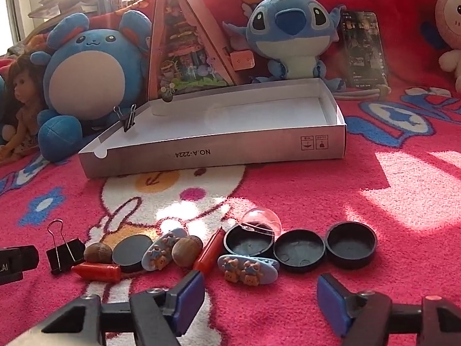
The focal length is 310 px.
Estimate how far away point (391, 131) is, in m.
0.33
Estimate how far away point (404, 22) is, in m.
0.48
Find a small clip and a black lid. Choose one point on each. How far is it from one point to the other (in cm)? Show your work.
Small clip: pixel (65, 256), depth ≈ 19.9 cm
Black lid: pixel (350, 241), depth ≈ 19.6 cm
Offset in the image plane ≈ 21.3 cm
Depth offset = 19.9 − 19.6 = 0.3 cm
Total distance = √(offset in the image plane² + depth offset²) = √(21.3² + 0.3²) = 21.3 cm
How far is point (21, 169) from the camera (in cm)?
41.1
